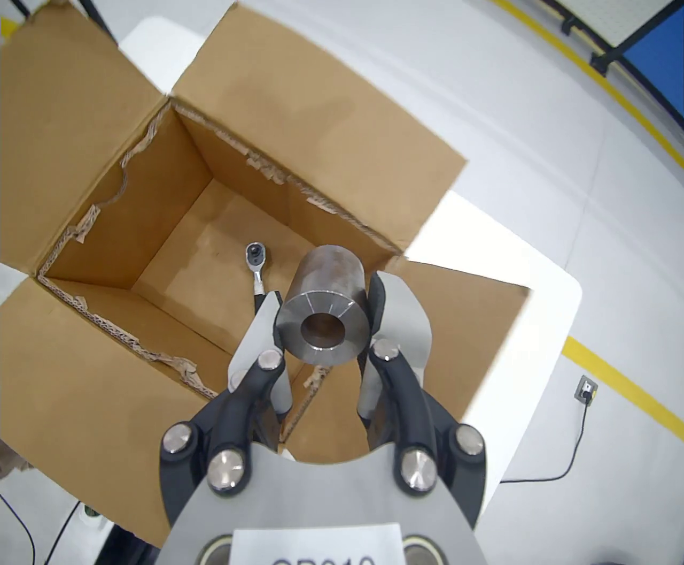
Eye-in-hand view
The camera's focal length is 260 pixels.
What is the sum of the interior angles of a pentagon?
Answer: The interior angles of a pentagon add up to 540 degrees.
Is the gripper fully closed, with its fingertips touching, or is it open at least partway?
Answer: Open at least partway
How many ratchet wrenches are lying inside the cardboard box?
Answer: One
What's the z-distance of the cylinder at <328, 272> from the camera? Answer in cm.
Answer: 11.2
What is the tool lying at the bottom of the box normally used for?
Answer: It is normally used for tightening or loosening nuts and bolts.
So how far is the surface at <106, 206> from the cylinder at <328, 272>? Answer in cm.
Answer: 29.0
